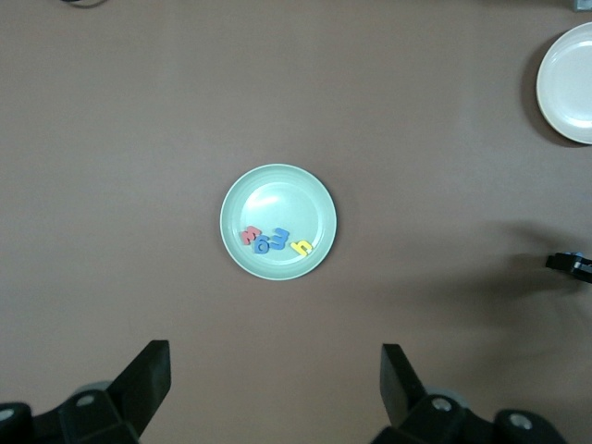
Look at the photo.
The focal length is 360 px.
Could you tell me how far apart the green plate seen at (277, 198) and point (375, 246) really are (cm)?
19.2 cm
How far away from the viewer does the green plate seen at (277, 198) sit (cm)?
63.2 cm
Give the depth of point (375, 246) relative to the camera. Give it in cm.
63.8 cm
What is the distance between point (46, 424) and point (196, 303), measured point to point (cm)?
57.0 cm
